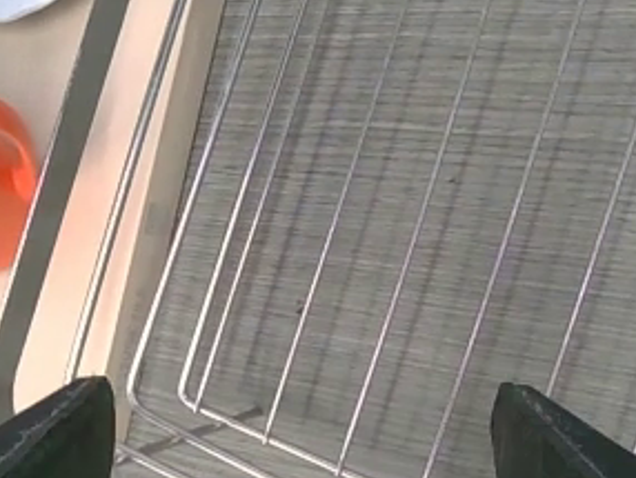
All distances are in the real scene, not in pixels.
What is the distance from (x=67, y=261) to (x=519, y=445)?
0.284 meters

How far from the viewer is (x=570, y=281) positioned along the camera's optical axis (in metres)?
0.299

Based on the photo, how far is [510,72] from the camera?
0.319m

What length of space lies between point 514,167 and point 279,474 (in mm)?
145

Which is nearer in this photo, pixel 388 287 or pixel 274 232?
pixel 388 287

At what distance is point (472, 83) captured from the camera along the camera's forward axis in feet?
1.065

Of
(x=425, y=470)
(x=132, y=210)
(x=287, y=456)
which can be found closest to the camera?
(x=425, y=470)

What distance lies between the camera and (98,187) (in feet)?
1.226

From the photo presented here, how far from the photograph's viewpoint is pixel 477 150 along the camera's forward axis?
320 millimetres

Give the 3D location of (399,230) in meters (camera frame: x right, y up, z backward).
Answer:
(0.030, 0.003, -0.327)

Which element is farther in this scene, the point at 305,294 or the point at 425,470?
the point at 305,294

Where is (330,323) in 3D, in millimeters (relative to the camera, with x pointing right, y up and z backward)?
(5, -33, -332)

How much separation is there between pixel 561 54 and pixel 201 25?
14.6 centimetres

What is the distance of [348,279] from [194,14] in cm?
12.7

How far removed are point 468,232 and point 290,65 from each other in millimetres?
103

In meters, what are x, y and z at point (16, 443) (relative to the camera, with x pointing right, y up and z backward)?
(-0.038, -0.026, -0.107)

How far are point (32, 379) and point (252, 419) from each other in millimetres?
103

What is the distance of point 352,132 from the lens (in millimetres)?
342

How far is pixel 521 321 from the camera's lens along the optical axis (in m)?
0.303

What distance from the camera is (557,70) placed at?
12.30 inches

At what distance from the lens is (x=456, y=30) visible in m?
0.331

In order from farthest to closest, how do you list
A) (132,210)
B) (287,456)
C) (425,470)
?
(132,210), (287,456), (425,470)
